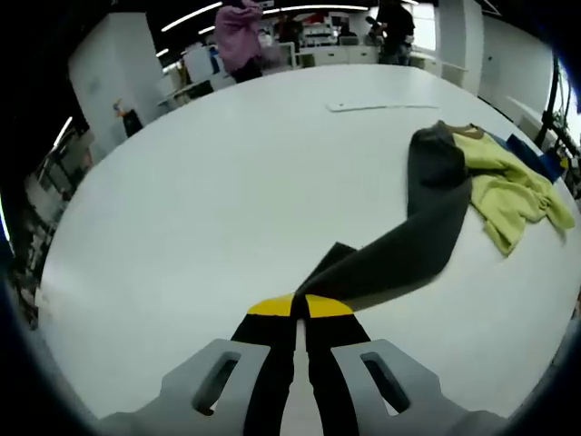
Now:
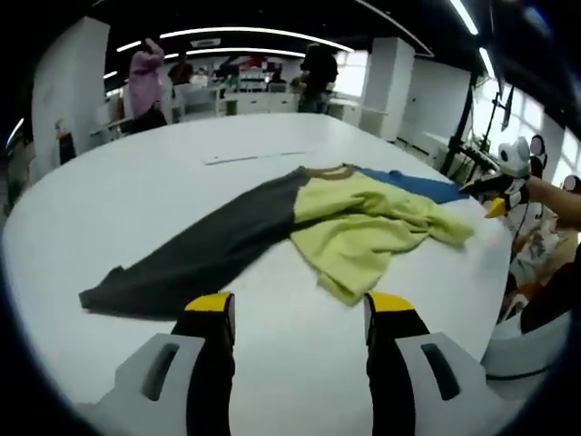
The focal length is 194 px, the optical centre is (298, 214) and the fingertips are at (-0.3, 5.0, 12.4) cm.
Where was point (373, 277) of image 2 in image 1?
[518, 236]
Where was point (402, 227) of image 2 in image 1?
[534, 198]
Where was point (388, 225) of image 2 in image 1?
[525, 195]
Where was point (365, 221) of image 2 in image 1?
[509, 184]
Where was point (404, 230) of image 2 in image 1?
[535, 201]
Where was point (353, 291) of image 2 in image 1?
[511, 243]
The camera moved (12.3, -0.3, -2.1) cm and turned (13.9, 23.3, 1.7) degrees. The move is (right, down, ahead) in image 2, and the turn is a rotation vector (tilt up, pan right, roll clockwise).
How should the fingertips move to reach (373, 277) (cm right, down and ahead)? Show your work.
Same point in image 1: (518, 236)
Lens distortion: too large to triangulate
Depth by eye ≈ 20.7 cm
Right of the camera ≈ 8.8 cm
Down from the camera ≈ 7.4 cm
Offset = (right, down, depth) − fingertips = (8.8, 7.4, 20.7) − (-0.3, 5.0, 12.4) = (9.1, 2.4, 8.3) cm
Between the fingers? no
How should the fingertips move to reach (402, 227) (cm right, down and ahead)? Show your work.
Same point in image 1: (534, 198)
Lens distortion: too large to triangulate
Depth by eye ≈ 25.5 cm
Right of the camera ≈ 15.3 cm
Down from the camera ≈ 1.9 cm
Offset = (right, down, depth) − fingertips = (15.3, 1.9, 25.5) − (-0.3, 5.0, 12.4) = (15.6, -3.1, 13.1) cm
Between the fingers? no
